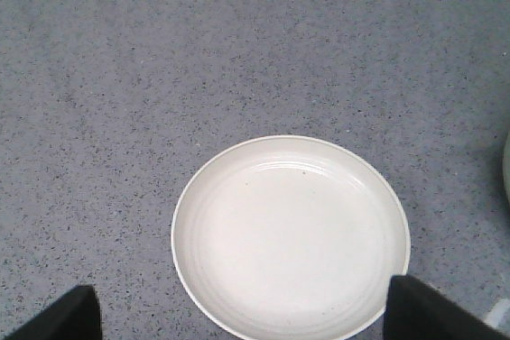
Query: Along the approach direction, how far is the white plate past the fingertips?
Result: 248 millimeters
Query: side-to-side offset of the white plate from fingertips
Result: 49 millimeters right
